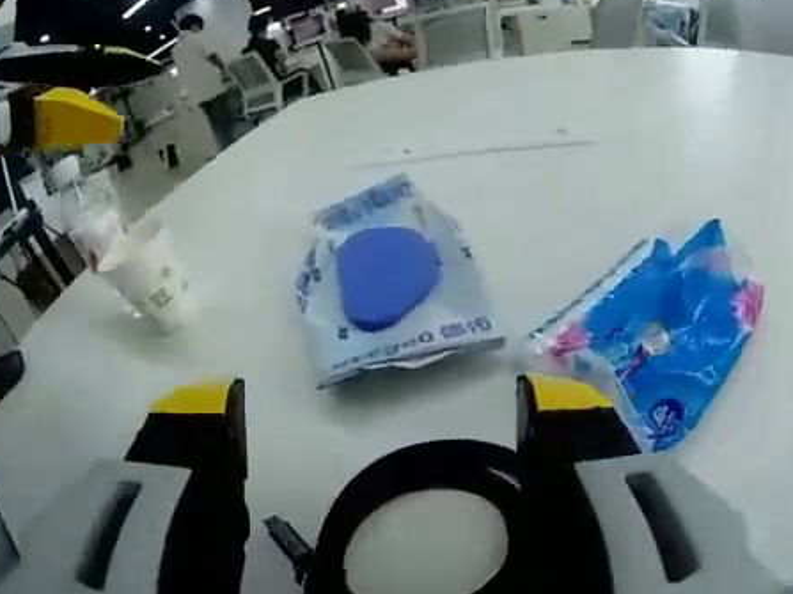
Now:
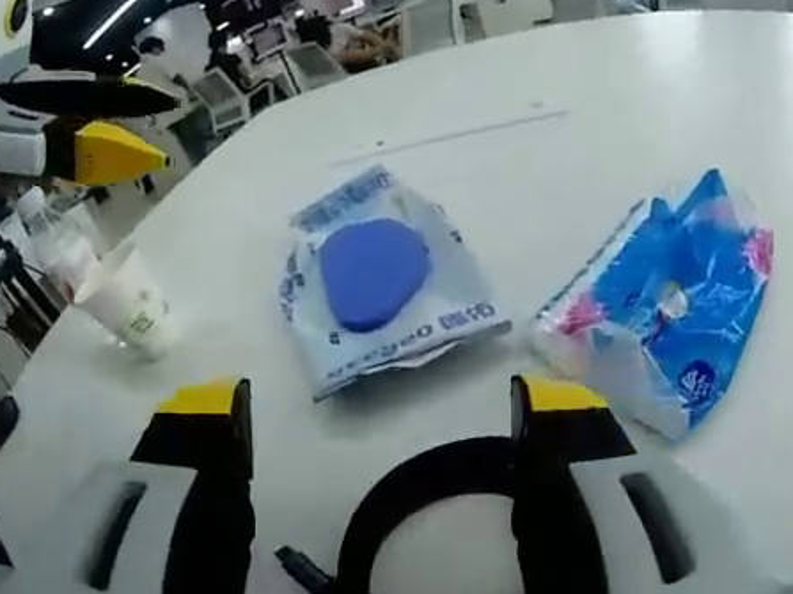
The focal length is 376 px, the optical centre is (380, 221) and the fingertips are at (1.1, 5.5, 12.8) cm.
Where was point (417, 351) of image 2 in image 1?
[417, 354]
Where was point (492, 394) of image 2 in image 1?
[479, 402]
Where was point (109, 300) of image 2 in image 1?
[132, 273]
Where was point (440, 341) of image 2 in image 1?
[439, 348]
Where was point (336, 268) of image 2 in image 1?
[352, 268]
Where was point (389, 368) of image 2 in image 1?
[389, 367]
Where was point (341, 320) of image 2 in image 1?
[351, 317]
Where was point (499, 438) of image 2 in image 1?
[481, 443]
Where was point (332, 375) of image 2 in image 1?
[337, 366]
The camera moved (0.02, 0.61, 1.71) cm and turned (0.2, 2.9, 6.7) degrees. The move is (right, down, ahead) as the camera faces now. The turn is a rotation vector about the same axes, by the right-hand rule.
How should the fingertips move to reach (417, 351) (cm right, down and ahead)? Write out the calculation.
Match in image 1: (417, 354)
Lens distortion: small
Without the rotation = (417, 354) rotated by (-0.2, -2.9, -6.7) degrees = (413, 351)
Shift in x = 413 - 417 = -4 px, too small to triangulate
Depth ≈ 16.8 cm
Right of the camera ≈ 1.8 cm
Down from the camera ≈ 6.1 cm
From the fingertips = (right, down, depth) - fingertips = (1.8, 6.1, 16.8) - (1.1, 5.5, 12.8) = (0.7, 0.6, 4.0) cm
Between the fingers? no
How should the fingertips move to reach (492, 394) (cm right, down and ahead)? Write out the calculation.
Match in image 1: (479, 402)
Lens distortion: too large to triangulate
Depth ≈ 15.7 cm
Right of the camera ≈ 5.2 cm
Down from the camera ≈ 8.1 cm
From the fingertips = (right, down, depth) - fingertips = (5.2, 8.1, 15.7) - (1.1, 5.5, 12.8) = (4.1, 2.6, 2.9) cm
Between the fingers? no
